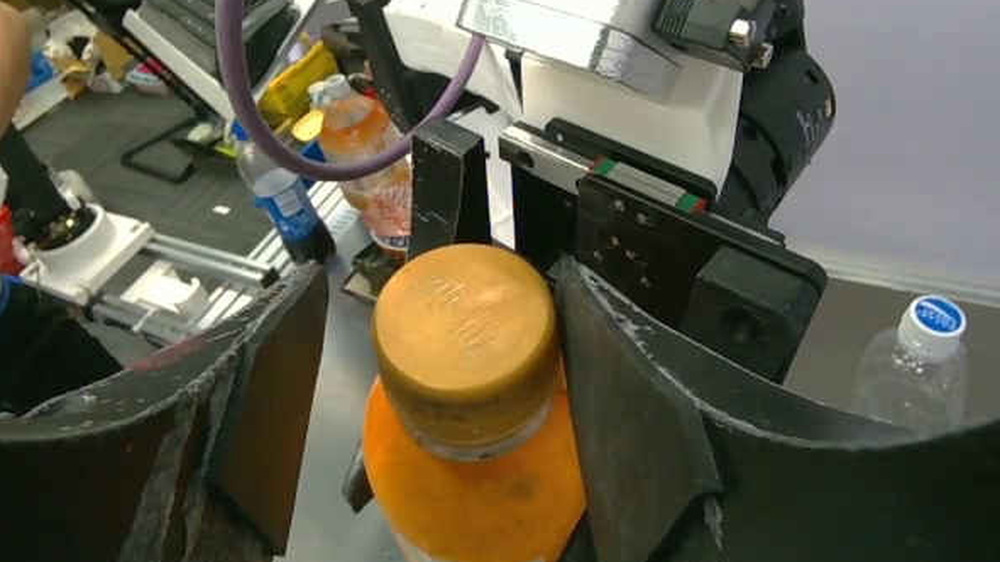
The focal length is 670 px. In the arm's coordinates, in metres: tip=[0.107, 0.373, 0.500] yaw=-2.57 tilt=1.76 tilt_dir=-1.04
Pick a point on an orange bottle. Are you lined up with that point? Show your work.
Orange bottle: at (471, 461)
Going straight down, the gripper lands at: (441, 276)
Error right in the picture ≈ 0.001 m
Error up in the picture ≈ -0.030 m
Picture right, in the arm's axes = (cos(yaw), sin(yaw)) = (cos(-2.57), sin(-2.57)) = (-0.841, -0.541)
Picture up, in the arm's axes = (-sin(yaw), cos(yaw)) = (0.541, -0.841)
Move = error right × picture right + error up × picture up = 0.001 × (-0.841, -0.541) + (-0.030) × (0.541, -0.841) = (-0.017, 0.025) m
Goal = tip + move = (0.107, 0.373) + (-0.017, 0.025) = (0.090, 0.398) m
Distance to move = √((-0.017)² + 0.025²) = 0.030 m
Lined up (within 0.02 m)? 0.030 ≥ 0.02, so no
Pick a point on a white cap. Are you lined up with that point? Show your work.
White cap: at (934, 324)
Going straight down, the gripper lands at: (441, 276)
Error right in the picture ≈ 0.242 m
Error up in the picture ≈ 0.154 m, ignoring height (the point only appears below the landing spot because of the viewpoint)
Picture right, in the arm's axes = (cos(yaw), sin(yaw)) = (cos(-2.57), sin(-2.57)) = (-0.841, -0.541)
Picture up, in the arm's axes = (-sin(yaw), cos(yaw)) = (0.541, -0.841)
Move = error right × picture right + error up × picture up = 0.242 × (-0.841, -0.541) + 0.154 × (0.541, -0.841) = (-0.120, -0.260) m
Goal = tip + move = (0.107, 0.373) + (-0.120, -0.260) = (-0.013, 0.113) m
Distance to move = √((-0.120)² + (-0.260)²) = 0.286 m
Lined up (within 0.02 m)? 0.286 ≥ 0.02, so no
